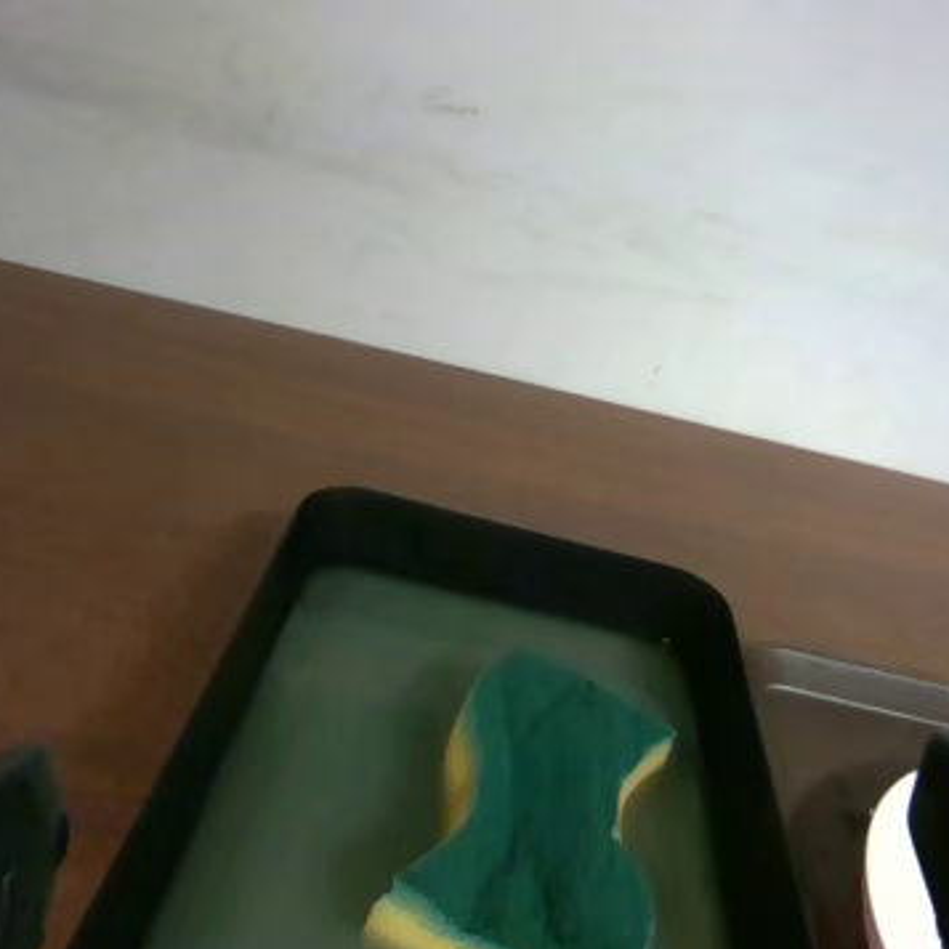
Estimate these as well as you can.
Robot self-check: advance 50mm in gripper direction; still short of the green sponge?
yes

how much do we translate the arm in the plane perpendicular to the gripper's axis to target the green sponge
Answer in millimeters. No need to be exact.
9mm right, 137mm down

